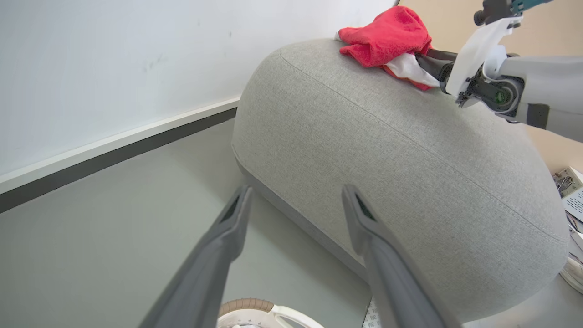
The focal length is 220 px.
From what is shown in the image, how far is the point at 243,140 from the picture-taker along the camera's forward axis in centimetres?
42.9

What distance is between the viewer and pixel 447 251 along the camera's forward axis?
29.4 centimetres

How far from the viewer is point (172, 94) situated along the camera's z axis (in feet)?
1.650

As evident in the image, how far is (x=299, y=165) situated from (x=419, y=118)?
189 mm

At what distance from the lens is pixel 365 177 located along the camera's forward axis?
31.8 cm

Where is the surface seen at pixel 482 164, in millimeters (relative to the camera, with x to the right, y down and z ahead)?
(250, -13, 283)

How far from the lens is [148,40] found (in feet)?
1.292

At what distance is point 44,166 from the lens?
0.363 metres

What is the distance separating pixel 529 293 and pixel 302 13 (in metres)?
0.828

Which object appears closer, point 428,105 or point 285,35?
point 428,105

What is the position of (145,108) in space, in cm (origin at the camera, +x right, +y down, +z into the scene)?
(-31.5, -14.1, 47.1)

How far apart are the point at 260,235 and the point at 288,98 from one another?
0.295 meters

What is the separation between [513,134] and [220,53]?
0.616 m

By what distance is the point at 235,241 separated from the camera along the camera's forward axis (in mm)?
84

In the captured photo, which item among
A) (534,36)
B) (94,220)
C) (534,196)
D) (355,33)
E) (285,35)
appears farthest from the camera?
(534,36)

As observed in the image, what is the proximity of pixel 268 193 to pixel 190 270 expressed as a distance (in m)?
0.399

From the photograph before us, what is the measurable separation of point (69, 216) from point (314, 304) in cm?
47.8

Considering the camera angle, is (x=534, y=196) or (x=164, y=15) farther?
(x=164, y=15)

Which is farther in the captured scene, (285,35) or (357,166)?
(285,35)

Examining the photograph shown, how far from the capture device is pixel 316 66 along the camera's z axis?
13.43 inches

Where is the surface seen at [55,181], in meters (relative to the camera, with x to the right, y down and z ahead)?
(-0.443, 0.015, 0.398)

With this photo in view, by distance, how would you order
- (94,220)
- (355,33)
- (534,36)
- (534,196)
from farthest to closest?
(534,36), (94,220), (355,33), (534,196)

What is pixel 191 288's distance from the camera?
6.0 cm
